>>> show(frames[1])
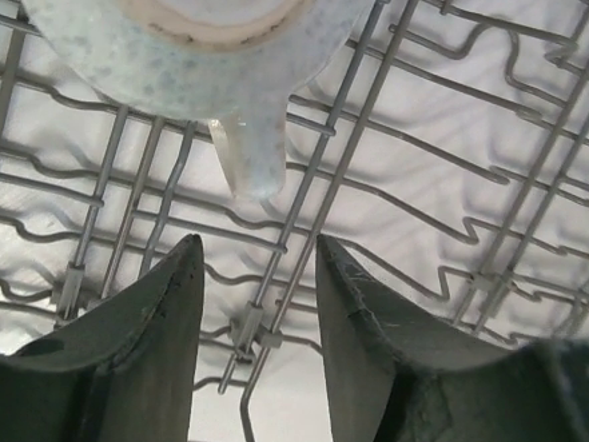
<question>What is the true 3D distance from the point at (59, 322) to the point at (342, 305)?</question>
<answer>17.7 centimeters</answer>
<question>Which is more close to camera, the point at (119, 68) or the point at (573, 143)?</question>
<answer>The point at (119, 68)</answer>
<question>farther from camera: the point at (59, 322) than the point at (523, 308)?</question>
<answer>No</answer>
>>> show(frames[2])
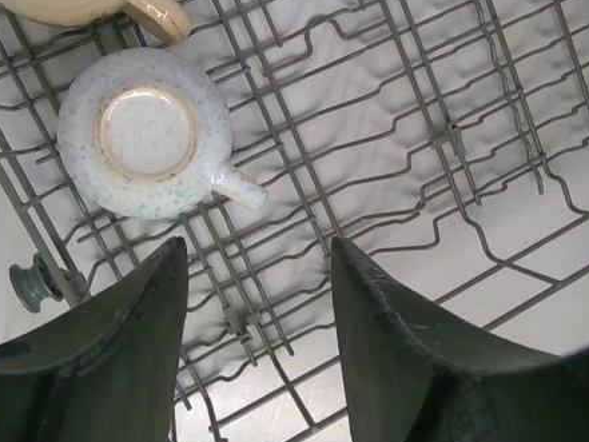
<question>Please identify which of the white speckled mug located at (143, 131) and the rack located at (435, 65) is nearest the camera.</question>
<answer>The white speckled mug</answer>
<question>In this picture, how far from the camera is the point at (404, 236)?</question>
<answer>41.7 centimeters</answer>
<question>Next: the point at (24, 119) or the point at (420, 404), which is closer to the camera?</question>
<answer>The point at (420, 404)</answer>
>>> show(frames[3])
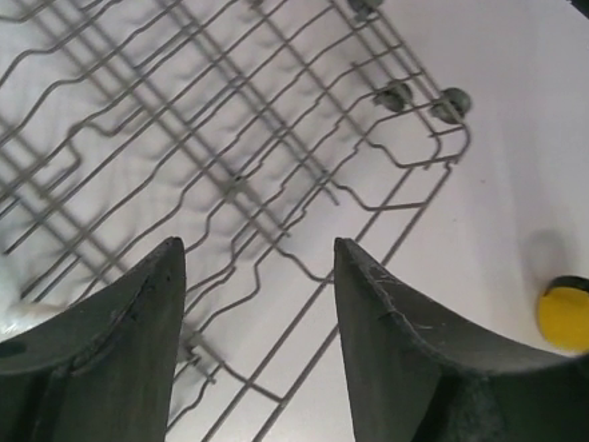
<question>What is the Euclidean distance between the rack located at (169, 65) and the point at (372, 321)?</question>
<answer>36.8 centimeters</answer>
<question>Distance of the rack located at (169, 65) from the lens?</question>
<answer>41.4 centimeters</answer>
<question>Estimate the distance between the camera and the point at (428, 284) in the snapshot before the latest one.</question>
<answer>43.0 centimeters</answer>
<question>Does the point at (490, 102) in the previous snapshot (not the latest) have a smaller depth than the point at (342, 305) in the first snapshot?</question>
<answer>No</answer>
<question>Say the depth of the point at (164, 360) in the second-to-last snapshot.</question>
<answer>11.6 centimeters</answer>
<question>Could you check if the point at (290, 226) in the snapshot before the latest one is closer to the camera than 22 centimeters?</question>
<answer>No</answer>
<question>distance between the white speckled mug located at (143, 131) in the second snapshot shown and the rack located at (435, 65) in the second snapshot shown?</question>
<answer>24.7 centimeters</answer>
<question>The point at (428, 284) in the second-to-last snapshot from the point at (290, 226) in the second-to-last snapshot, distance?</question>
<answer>12.9 centimeters</answer>
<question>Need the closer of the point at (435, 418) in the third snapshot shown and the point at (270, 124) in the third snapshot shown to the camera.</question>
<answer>The point at (435, 418) in the third snapshot shown</answer>
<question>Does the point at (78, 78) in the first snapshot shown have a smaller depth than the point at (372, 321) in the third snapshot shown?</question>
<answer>No</answer>
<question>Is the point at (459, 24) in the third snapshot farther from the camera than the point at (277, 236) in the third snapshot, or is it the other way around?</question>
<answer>The point at (459, 24) in the third snapshot</answer>
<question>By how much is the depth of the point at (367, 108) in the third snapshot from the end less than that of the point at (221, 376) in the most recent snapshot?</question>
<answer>19.3 centimeters</answer>
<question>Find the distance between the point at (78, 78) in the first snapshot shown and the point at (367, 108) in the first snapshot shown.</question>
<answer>12.2 centimeters</answer>
